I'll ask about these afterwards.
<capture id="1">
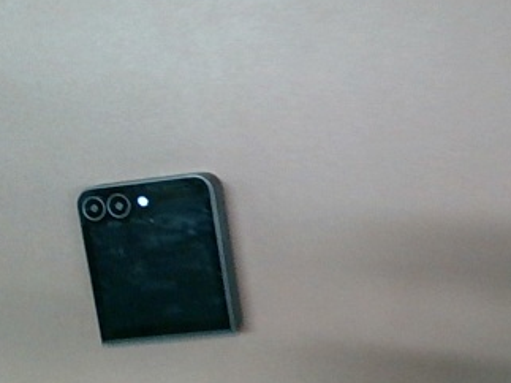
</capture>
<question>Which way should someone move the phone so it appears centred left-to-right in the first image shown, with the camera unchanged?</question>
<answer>right</answer>
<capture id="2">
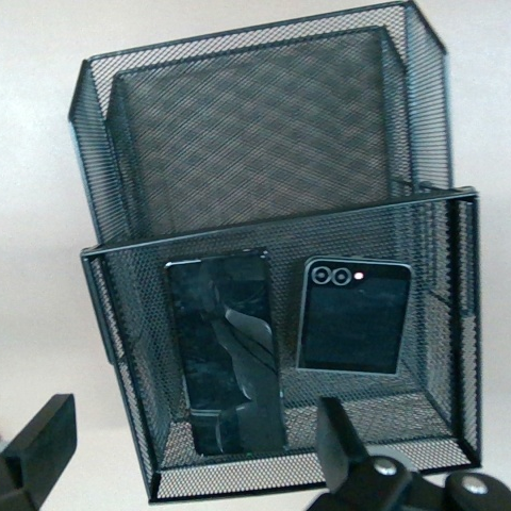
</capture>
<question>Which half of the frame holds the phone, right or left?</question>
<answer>right</answer>
